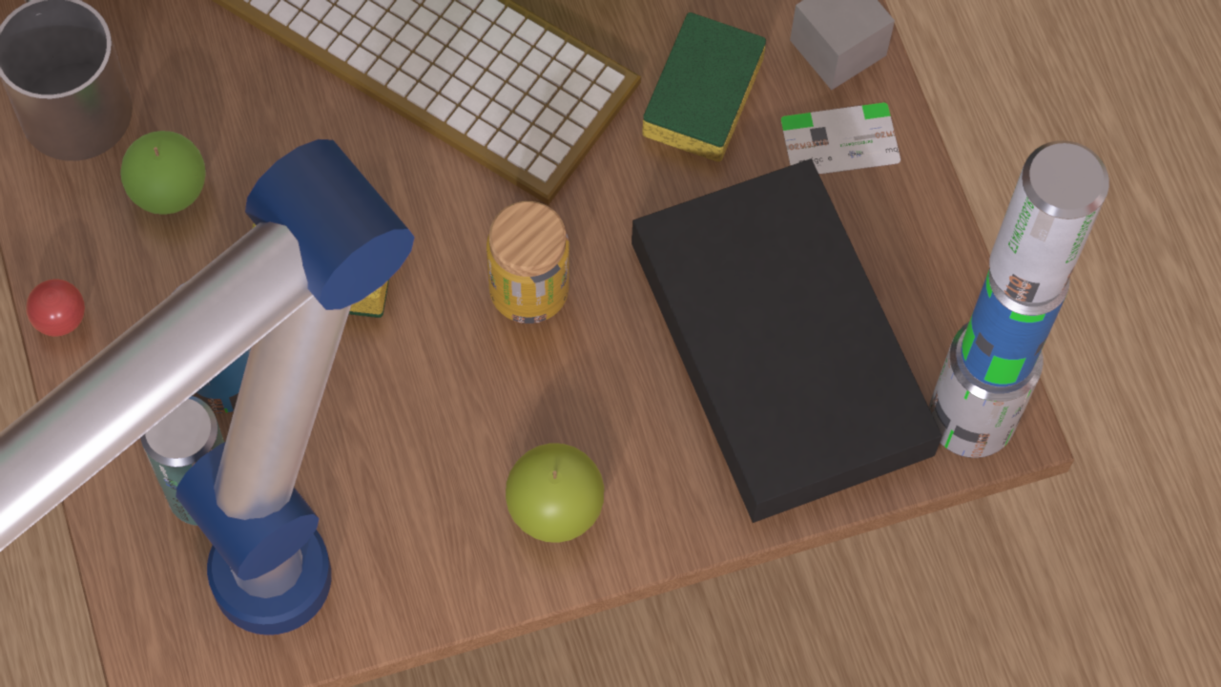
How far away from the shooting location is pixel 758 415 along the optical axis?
5.993 feet

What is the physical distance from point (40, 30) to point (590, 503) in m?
0.57

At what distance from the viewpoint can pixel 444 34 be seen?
1.98 m

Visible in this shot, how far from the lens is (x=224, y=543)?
5.395ft

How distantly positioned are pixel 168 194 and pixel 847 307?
1.694 ft

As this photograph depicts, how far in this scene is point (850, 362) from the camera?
1.84m

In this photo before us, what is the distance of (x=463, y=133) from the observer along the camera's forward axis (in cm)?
194.5

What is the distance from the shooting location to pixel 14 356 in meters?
2.87

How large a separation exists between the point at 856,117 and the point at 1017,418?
0.986ft

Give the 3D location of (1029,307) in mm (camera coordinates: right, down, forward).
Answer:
(273, -23, 1631)

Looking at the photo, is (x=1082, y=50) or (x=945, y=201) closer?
(x=945, y=201)

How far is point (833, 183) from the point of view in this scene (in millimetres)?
1950

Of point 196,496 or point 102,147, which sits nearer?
point 196,496

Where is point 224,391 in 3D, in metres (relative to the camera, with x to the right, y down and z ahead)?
(-0.281, 0.035, 1.824)

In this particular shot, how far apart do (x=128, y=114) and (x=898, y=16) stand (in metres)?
1.34

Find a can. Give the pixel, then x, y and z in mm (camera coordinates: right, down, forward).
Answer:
(1048,220), at (266, -74, 1519)

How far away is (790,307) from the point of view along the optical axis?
1.86m

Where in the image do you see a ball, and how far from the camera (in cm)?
(55, 307), 185.3 cm

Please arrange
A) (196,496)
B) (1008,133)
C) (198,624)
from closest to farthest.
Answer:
(196,496)
(198,624)
(1008,133)
